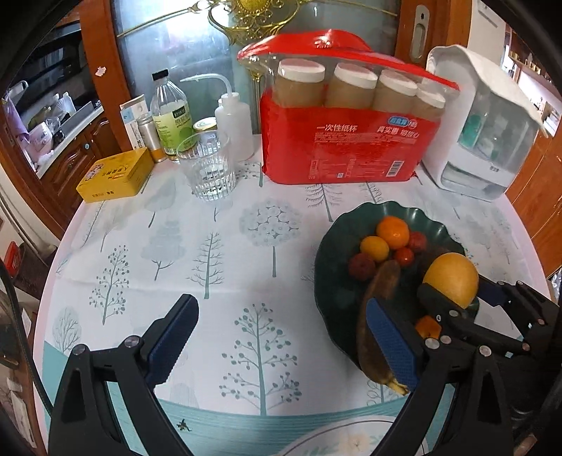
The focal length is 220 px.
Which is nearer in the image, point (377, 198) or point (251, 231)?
point (251, 231)

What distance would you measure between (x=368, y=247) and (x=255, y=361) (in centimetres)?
18.3

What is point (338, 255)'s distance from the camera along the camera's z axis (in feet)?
0.824

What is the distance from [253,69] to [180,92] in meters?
0.202

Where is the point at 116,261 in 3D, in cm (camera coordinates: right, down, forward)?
(-25.4, 3.6, 26.4)

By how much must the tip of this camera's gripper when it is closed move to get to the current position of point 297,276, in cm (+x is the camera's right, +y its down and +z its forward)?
(2.1, 1.1, 12.4)

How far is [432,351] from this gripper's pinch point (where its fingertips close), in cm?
9.3

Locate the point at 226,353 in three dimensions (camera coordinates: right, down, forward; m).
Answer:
(-0.057, 0.124, 0.202)

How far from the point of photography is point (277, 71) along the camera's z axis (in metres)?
0.187

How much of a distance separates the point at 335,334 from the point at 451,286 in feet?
0.384

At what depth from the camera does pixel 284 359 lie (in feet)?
0.657

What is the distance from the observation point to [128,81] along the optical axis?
1.001 ft

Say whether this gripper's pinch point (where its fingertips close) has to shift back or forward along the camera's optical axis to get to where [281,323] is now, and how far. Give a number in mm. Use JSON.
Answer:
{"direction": "forward", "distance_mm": 92}

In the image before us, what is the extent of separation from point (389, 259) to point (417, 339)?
7.80 inches

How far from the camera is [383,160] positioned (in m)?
0.300

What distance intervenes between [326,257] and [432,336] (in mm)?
153

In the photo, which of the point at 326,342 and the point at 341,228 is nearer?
the point at 326,342

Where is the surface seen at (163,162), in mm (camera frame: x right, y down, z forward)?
(-252, -163, 402)

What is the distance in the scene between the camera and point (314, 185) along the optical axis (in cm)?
34.4

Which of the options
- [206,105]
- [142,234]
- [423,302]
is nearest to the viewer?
[423,302]

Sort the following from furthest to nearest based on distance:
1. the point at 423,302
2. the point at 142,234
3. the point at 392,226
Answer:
the point at 142,234, the point at 392,226, the point at 423,302

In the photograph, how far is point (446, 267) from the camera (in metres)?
0.129

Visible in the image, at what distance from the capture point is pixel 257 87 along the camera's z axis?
1.271ft

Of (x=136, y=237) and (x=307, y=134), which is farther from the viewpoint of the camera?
(x=136, y=237)

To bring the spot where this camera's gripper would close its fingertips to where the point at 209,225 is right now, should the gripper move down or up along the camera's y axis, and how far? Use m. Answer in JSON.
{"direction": "up", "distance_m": 0.052}

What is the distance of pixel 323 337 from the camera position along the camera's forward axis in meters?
0.212

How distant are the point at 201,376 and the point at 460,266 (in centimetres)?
26.5
